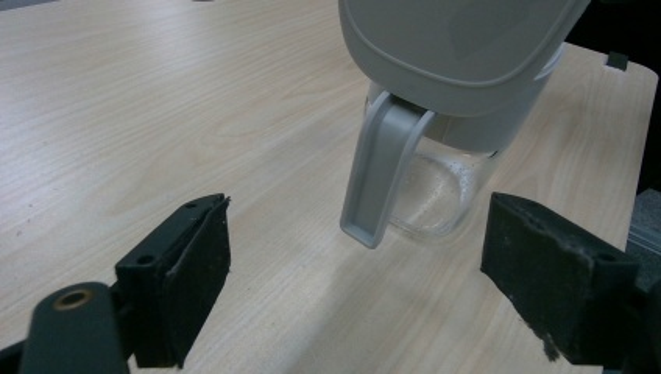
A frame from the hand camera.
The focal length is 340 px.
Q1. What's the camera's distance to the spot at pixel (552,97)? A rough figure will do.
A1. about 34 cm

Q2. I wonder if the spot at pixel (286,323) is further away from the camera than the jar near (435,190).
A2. no

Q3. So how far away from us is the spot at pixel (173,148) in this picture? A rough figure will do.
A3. about 24 cm

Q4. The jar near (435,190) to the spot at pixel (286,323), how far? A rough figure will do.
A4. about 12 cm

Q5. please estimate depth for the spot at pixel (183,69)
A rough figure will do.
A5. about 31 cm

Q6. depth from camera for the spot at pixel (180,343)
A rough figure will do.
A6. about 7 cm

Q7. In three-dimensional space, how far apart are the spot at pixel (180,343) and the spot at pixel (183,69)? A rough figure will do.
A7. about 30 cm

